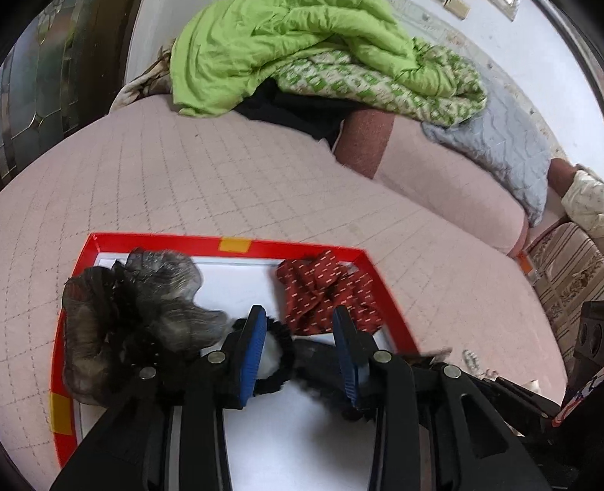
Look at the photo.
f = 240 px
Question: Estimate depth: the point at 221,241.
Answer: 18.3 cm

Question: Between the point at 122,328 and the point at 178,207, which is at greater depth?
Answer: the point at 178,207

Question: Estimate the camera's range to the point at 363,55.
Answer: 42.0 cm

Question: closer one? the point at 392,250 / the point at 299,439
Answer: the point at 299,439

Question: How far does the point at 411,227 lie from the point of view of this shot?
Answer: 41.3 cm

